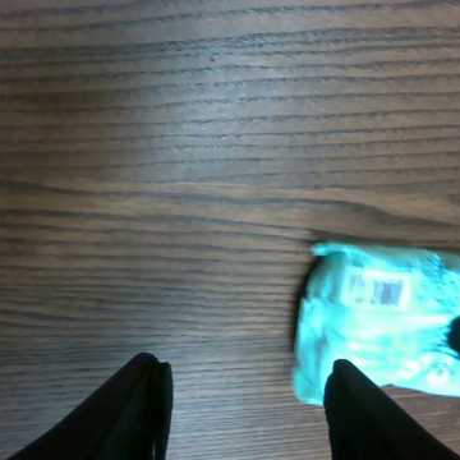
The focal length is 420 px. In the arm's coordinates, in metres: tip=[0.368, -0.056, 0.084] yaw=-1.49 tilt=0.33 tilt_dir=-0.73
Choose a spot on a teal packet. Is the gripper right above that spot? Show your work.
Teal packet: pixel (389, 293)
Spot straight below the gripper: (191, 259)
Offset right in the picture ≈ 0.087 m
Offset up in the picture ≈ -0.015 m
Picture right, in the arm's axes = (cos(yaw), sin(yaw)) = (cos(-1.49), sin(-1.49)) = (0.081, -0.997)
Picture up, in the arm's axes = (-sin(yaw), cos(yaw)) = (0.997, 0.081)
Move = offset right × picture right + offset up × picture up = 0.087 × (0.081, -0.997) + (-0.015) × (0.997, 0.081) = (-0.008, -0.088) m
Target = tip + move = (0.368, -0.056) + (-0.008, -0.088) = (0.360, -0.144) m
Distance to move = √((-0.008)² + (-0.088)²) = 0.088 m
Lined up (within 0.02 m)? 0.088 ≥ 0.02, so no
